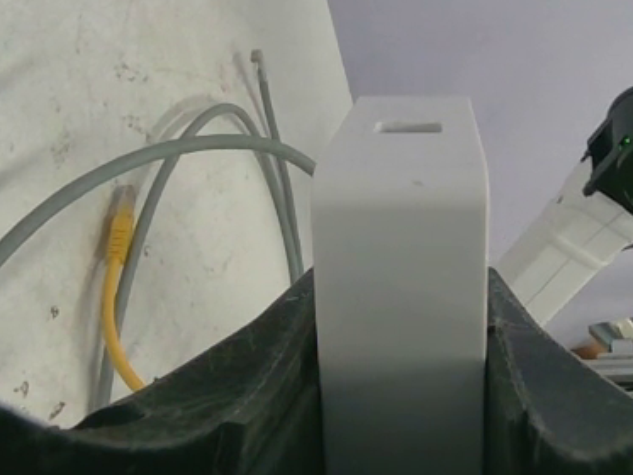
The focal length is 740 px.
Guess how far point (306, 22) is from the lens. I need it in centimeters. 68.5
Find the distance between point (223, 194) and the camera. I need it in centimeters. 52.0
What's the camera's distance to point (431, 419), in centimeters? 10.0
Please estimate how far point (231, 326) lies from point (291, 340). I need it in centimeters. 42.2
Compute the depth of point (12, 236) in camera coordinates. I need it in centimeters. 34.0
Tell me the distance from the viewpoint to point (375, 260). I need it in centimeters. 9.2
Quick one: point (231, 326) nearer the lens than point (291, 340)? no
